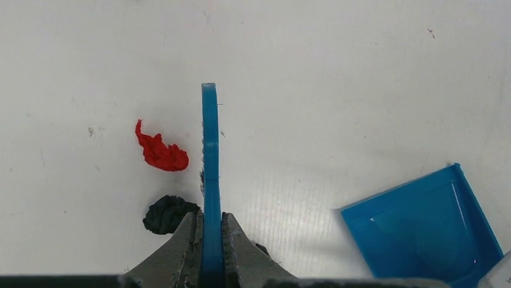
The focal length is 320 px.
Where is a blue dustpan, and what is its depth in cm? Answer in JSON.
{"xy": [420, 229], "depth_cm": 30.8}
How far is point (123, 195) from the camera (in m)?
0.312
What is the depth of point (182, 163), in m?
0.304
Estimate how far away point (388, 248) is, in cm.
30.8
